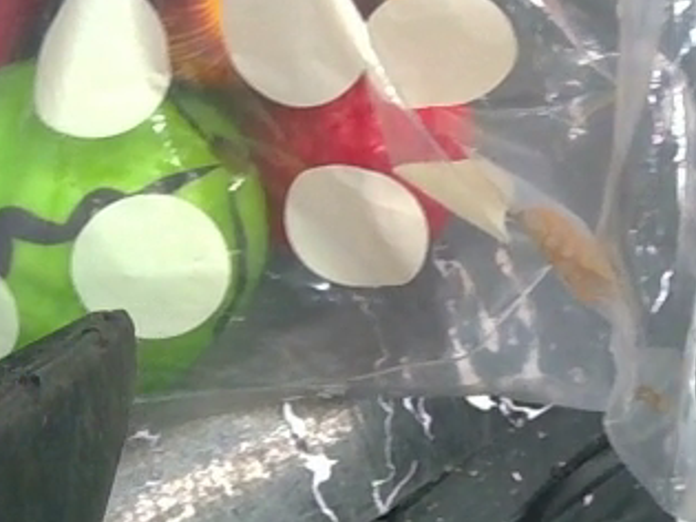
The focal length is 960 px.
Q: The point at (418, 186) — depth? No need to be exact. Tell me briefly.
A: Maybe 18 cm.
Q: Distance of the point at (151, 129) relative to the point at (171, 454)? No need to be exact. Tell me briefly.
A: Approximately 12 cm.
Q: Is the point at (688, 98) more than 20 cm from where the picture was taken? Write 1 for yes and 0 for no.
A: 0
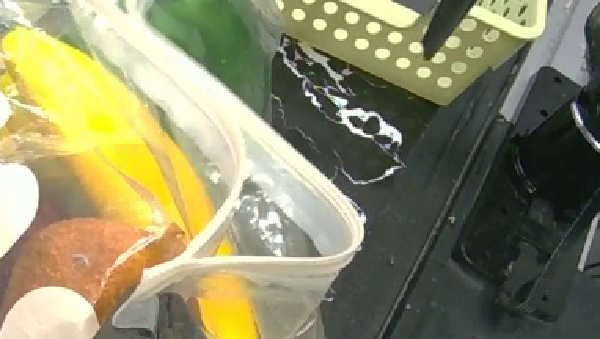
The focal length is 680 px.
Q: The point at (140, 63) — depth? No need to be exact. Tell me briefly.
A: Maybe 18 cm.
Q: Distance of the point at (69, 44) relative to the point at (140, 63)? No need to be exact. Tell me briefly.
A: Approximately 3 cm.
Q: Is the point at (215, 237) more than 6.2 cm from where the picture was taken? Write 1 for yes and 0 for no.
A: 1
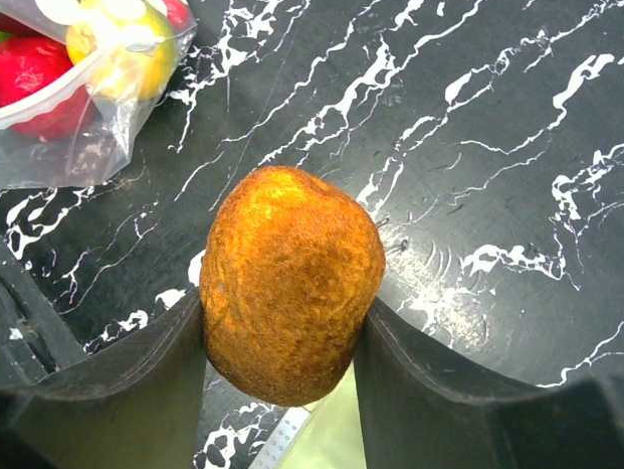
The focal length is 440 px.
Q: The point at (128, 431) — depth? No need to be exact. Tell me briefly.
A: Maybe 6 cm.
Q: Distance of the point at (375, 301) relative to the point at (185, 136)? No need to be exact. Tell me briefly.
A: Approximately 26 cm.
Q: Is the point at (375, 301) more than 9 cm from where the picture was taken? Write 1 for yes and 0 for no.
A: 1
